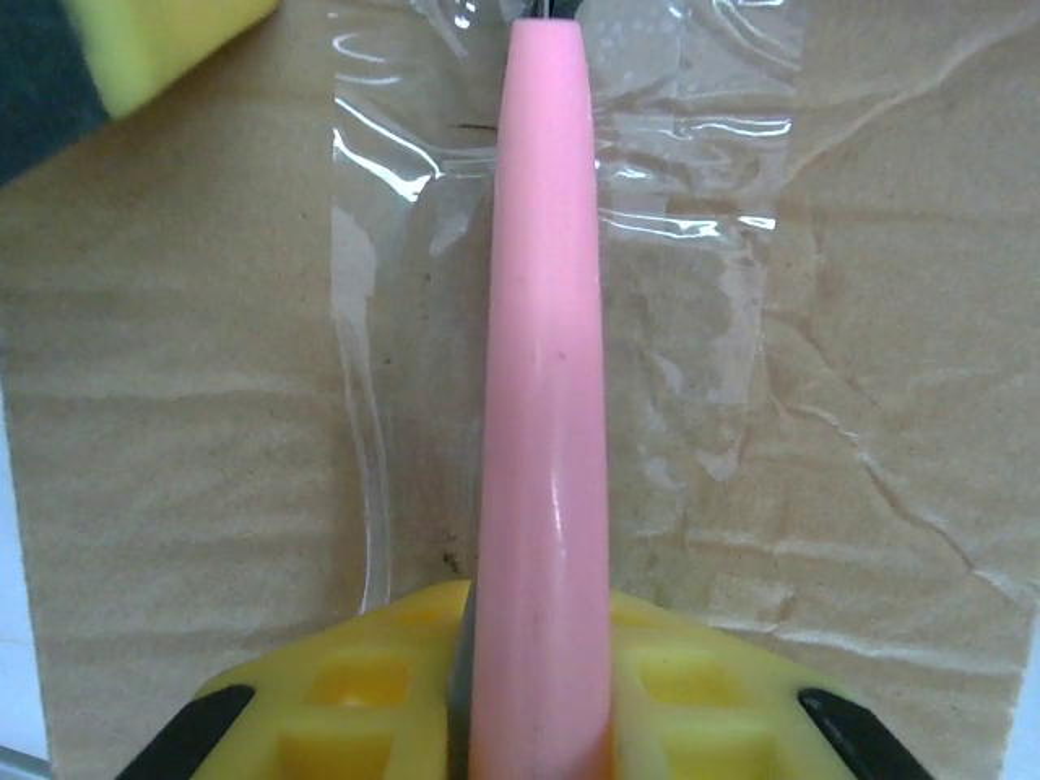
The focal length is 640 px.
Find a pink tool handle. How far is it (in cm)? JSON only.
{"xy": [543, 576], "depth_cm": 5.9}
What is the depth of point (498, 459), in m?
0.064
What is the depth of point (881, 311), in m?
0.112
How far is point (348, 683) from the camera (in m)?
0.073
